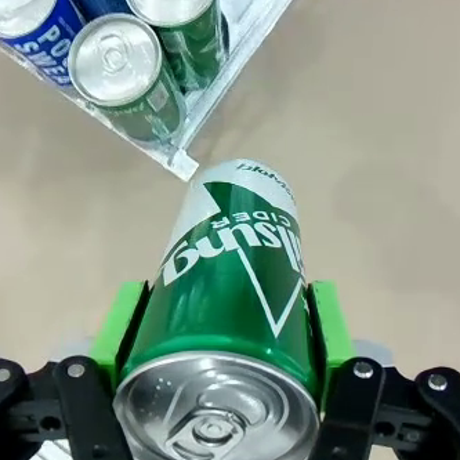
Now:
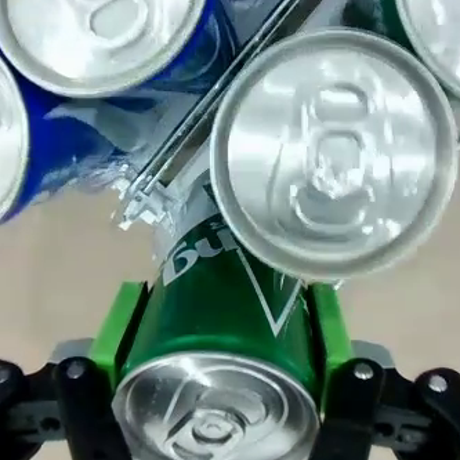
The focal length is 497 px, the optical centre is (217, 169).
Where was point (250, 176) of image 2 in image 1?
out of view
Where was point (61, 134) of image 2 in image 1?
[66, 3]
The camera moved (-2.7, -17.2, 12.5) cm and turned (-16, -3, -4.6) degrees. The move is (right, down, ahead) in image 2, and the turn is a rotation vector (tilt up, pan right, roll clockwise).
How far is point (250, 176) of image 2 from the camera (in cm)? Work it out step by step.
In image 1: out of view, so can't triangulate
Estimated depth ≈ 10.1 cm
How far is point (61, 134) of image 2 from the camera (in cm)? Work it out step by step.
In image 1: (66, 3)
Lens distortion: too large to triangulate
Estimated depth ≈ 12.0 cm
